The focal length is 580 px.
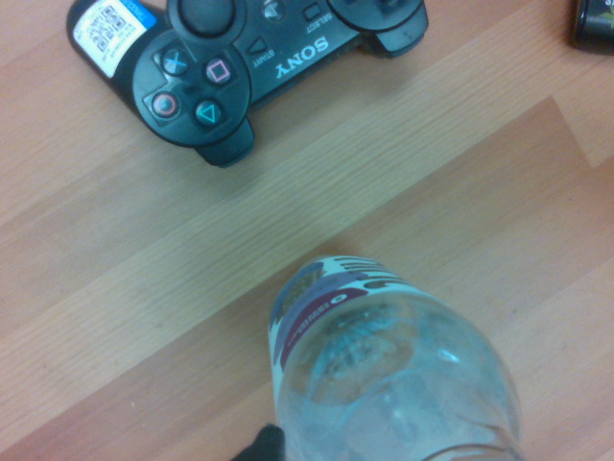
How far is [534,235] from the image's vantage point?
28.7cm

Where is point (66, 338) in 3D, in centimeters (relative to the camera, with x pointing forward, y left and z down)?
(26.2, 10.8, 5.1)

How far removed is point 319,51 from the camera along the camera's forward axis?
0.748ft

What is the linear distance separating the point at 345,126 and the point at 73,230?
132 millimetres

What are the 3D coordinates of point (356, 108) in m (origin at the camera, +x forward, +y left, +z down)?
(0.273, -0.023, -0.055)

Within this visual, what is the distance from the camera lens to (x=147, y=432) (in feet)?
0.878

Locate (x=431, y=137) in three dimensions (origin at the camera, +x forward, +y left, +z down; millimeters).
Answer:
(278, -59, -42)

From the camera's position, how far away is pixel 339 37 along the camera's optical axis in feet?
0.750

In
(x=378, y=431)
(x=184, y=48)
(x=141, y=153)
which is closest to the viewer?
(x=378, y=431)

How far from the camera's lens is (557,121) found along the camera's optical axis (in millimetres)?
286

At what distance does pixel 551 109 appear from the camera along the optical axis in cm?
28.5

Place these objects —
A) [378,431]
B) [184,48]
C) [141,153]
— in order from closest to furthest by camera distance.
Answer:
1. [378,431]
2. [184,48]
3. [141,153]

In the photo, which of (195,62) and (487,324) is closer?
(195,62)

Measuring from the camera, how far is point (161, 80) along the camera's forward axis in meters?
0.216

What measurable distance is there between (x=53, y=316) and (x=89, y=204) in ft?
0.172

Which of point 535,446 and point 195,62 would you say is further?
point 535,446

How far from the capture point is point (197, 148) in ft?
0.746

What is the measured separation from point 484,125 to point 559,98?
40 mm

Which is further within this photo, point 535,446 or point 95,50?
point 535,446

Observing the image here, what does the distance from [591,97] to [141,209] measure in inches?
8.75

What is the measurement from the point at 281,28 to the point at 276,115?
5.3cm

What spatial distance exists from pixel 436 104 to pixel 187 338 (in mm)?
160

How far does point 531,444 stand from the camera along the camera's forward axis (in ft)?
0.956
